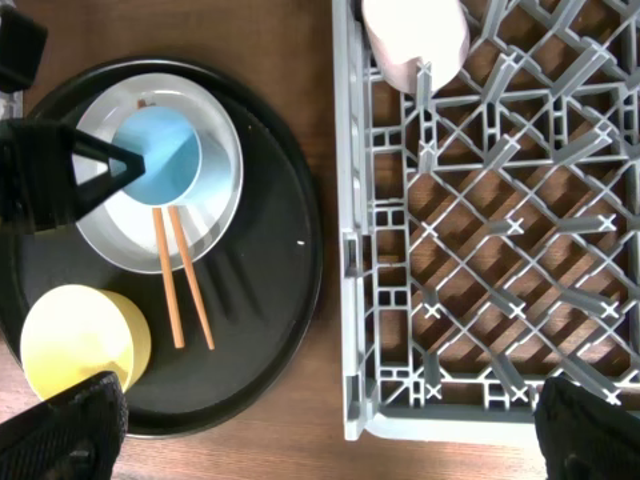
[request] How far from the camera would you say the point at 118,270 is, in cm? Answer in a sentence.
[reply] Its depth is about 43.9 centimeters.
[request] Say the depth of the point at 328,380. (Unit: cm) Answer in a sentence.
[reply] It's 39.2 centimeters away.
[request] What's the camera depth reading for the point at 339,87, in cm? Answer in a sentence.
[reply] I'd say 28.5 centimeters.
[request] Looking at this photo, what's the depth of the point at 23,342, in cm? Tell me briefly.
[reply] Roughly 41.3 centimeters from the viewpoint.
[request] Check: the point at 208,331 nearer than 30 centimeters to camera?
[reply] nope
